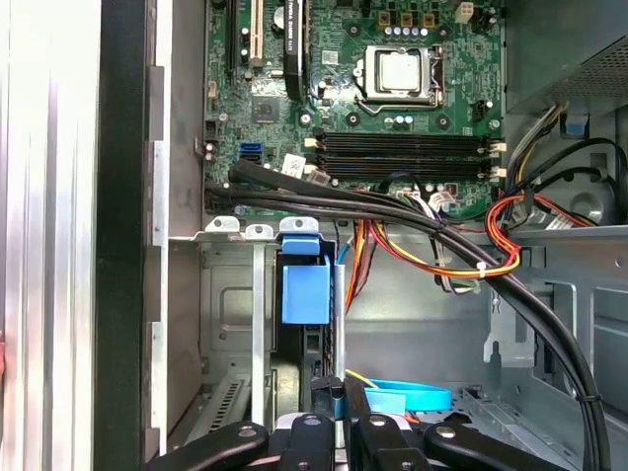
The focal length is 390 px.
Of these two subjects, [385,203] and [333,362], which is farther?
[385,203]

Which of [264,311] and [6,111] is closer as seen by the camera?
[264,311]

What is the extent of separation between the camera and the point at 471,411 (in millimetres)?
297

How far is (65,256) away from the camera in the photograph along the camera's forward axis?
1.070ft

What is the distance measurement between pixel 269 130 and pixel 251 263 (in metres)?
0.110

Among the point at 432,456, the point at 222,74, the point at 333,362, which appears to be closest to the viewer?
the point at 432,456

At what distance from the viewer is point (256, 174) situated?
0.251m

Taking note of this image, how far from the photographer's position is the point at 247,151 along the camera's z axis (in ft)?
1.023

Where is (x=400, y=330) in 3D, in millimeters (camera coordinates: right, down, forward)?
(74, 81, 334)

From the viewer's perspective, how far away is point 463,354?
1.102 feet

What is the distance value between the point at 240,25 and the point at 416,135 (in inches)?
6.65

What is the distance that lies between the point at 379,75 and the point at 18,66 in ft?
0.995

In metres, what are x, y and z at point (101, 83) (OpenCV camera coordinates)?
(-0.086, -0.062, 0.157)

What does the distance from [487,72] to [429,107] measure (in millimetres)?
61

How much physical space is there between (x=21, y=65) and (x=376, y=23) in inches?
11.84

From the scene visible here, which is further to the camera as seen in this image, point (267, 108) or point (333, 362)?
point (267, 108)

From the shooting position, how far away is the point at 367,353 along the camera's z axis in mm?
332

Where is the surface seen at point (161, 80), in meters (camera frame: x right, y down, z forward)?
(-0.065, -0.066, 0.165)

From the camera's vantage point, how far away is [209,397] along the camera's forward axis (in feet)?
0.982

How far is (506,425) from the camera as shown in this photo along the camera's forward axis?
264 mm

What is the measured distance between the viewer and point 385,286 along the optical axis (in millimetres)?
335

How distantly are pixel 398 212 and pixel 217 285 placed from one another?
0.163 m

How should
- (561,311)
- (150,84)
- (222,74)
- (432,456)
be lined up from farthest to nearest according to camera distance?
(222,74), (561,311), (150,84), (432,456)
